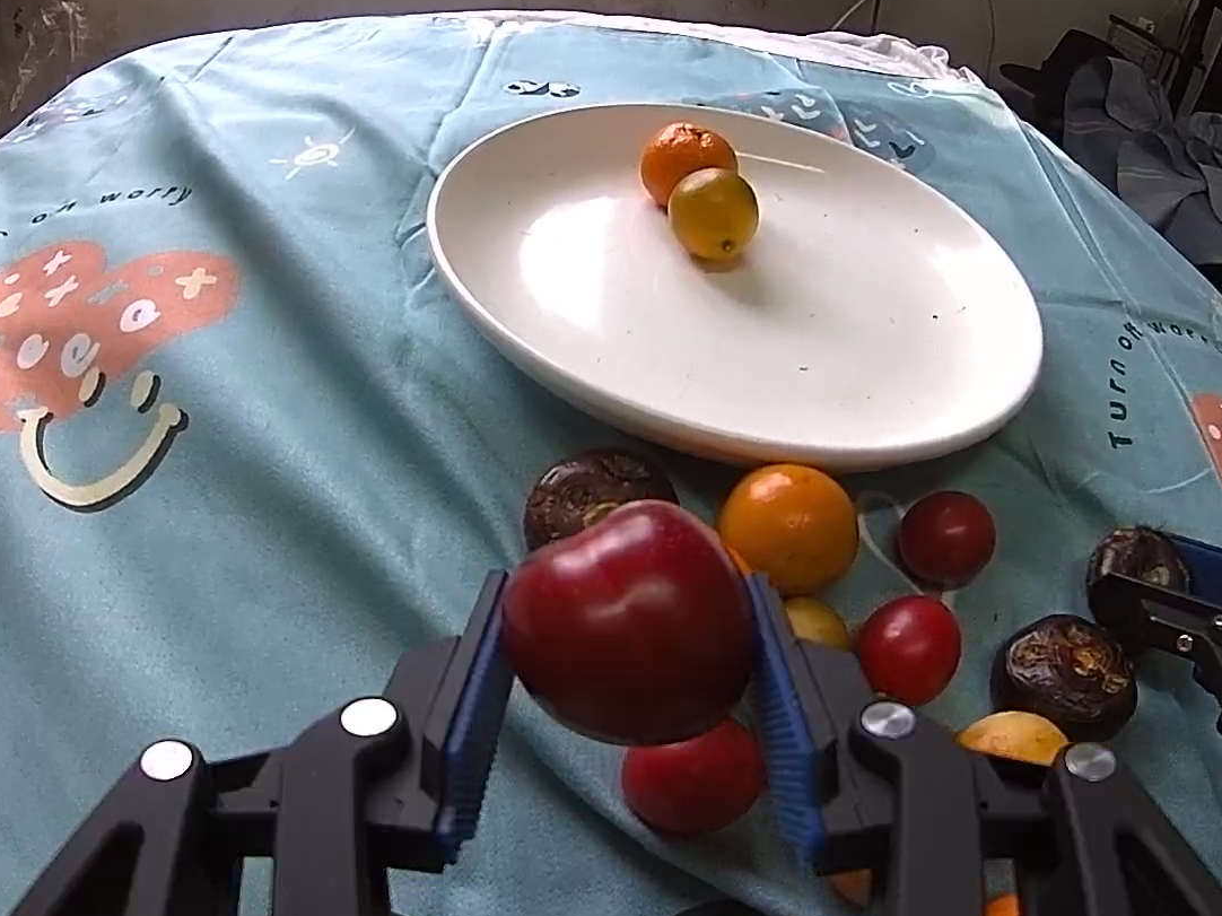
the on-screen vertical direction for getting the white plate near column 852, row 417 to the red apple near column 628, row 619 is down
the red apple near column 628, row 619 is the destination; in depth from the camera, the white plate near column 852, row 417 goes closer
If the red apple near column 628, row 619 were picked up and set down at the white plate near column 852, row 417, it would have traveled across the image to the right.
